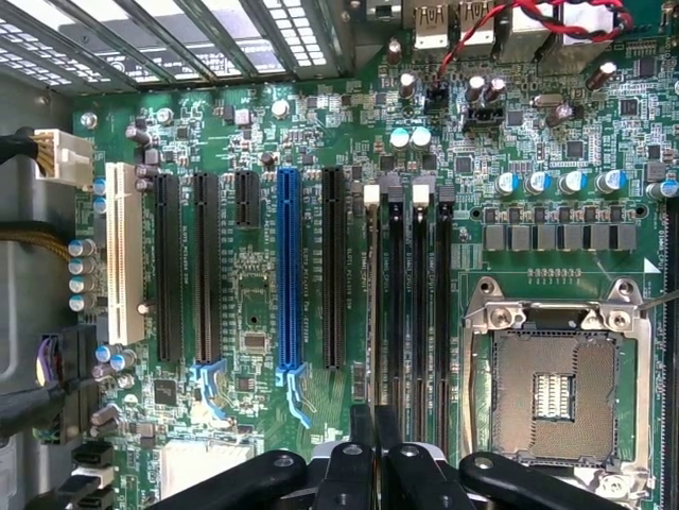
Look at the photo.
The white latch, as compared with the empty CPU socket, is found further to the left in the image.
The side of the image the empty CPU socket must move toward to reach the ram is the left.
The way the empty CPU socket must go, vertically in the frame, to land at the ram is up.
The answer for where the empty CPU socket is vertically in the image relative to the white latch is down.
